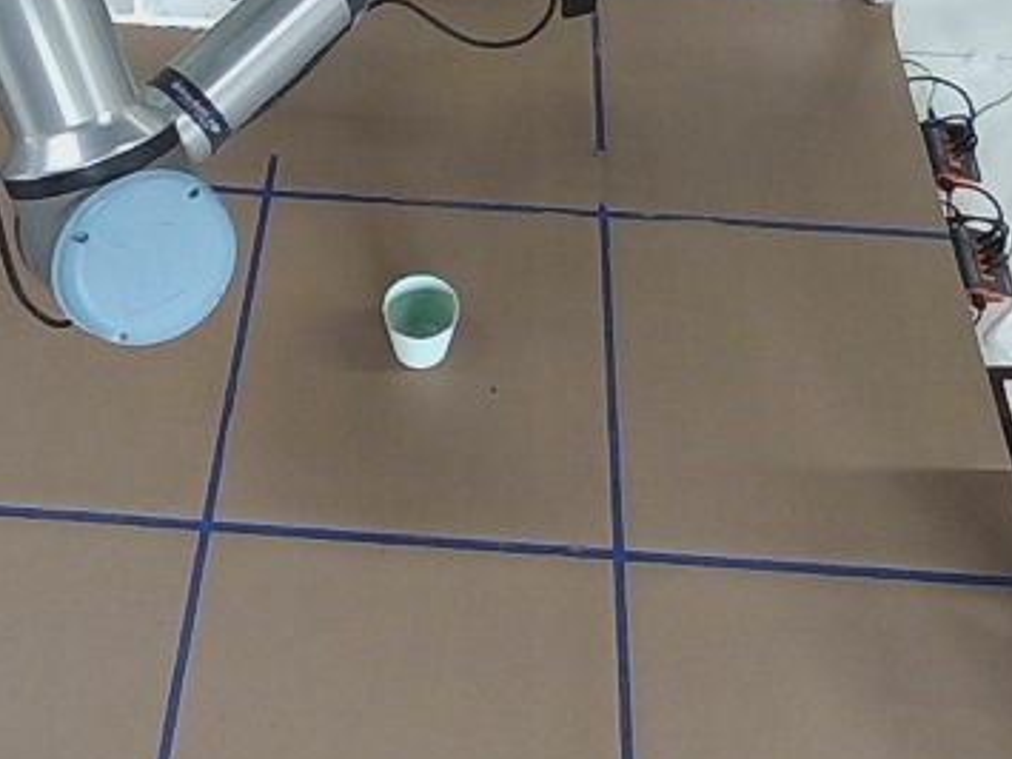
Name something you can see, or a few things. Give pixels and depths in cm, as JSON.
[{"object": "green plastic cup", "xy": [420, 309], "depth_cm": 112.5}]
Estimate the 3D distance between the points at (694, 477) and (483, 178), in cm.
42.6
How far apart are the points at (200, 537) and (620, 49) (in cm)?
81.0
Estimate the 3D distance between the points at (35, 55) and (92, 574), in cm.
57.2
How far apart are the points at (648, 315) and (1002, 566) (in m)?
0.408
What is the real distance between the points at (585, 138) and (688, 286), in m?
0.234
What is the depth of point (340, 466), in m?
1.060
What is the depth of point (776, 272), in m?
1.199
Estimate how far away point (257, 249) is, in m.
1.207
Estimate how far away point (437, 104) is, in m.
1.342
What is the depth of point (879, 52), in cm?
139.6
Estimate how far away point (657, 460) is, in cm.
106.4
